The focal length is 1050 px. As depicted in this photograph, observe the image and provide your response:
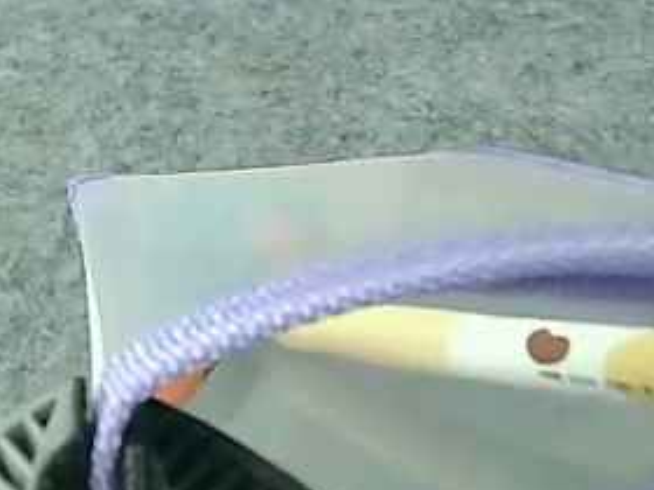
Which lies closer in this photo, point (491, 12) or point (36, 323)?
point (36, 323)

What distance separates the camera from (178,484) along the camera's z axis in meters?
0.116

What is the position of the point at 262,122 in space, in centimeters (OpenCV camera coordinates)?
(-2.1, -4.0, 34.0)

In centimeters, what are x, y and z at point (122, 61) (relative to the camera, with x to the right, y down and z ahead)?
(-6.9, -6.2, 35.2)

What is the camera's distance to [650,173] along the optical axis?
0.333 m

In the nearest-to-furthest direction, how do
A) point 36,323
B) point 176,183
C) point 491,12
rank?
1. point 36,323
2. point 176,183
3. point 491,12

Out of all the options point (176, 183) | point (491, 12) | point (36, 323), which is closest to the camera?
point (36, 323)

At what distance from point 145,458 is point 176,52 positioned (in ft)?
0.826

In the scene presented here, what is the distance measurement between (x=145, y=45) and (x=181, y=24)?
0.015m

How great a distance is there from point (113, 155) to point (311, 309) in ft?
0.735

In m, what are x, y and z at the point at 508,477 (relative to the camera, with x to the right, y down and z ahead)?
(0.041, 0.054, 0.253)

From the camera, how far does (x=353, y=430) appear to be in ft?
0.831

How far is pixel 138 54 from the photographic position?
354mm

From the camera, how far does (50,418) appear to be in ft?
0.406

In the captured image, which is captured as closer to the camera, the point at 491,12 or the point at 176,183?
the point at 176,183

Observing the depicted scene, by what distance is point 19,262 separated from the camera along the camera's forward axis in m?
0.310

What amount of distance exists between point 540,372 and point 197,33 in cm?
23.6

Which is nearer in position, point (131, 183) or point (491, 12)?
point (131, 183)

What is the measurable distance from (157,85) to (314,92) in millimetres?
52

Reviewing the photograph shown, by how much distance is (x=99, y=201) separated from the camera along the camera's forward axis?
315 mm

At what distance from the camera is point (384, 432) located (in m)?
0.254

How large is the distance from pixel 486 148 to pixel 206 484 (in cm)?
23.6

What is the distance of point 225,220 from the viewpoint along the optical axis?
0.302 meters
